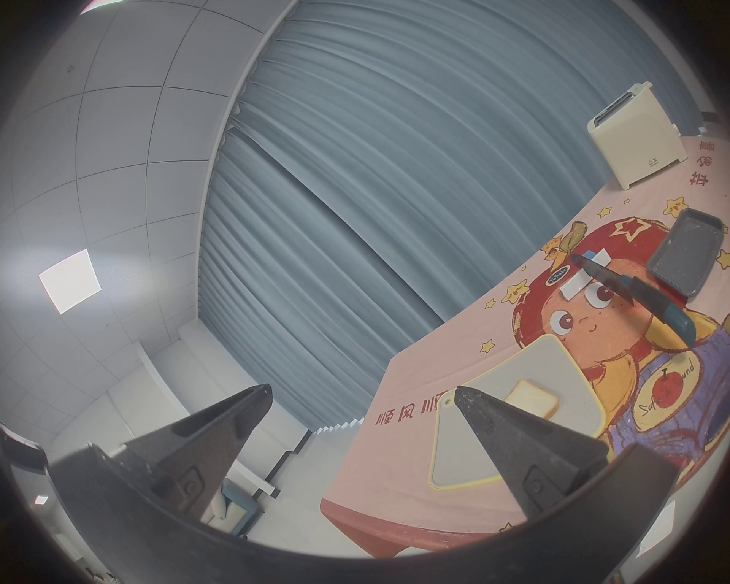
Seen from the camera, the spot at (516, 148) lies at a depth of 65.9 cm.
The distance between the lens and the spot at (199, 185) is 141.6 cm.
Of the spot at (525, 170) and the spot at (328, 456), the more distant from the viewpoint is the spot at (328, 456).
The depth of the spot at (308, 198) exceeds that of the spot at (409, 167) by 26.8 cm.
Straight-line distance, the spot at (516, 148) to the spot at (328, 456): 312.4 cm.
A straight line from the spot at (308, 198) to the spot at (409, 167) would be 64.6 cm long.
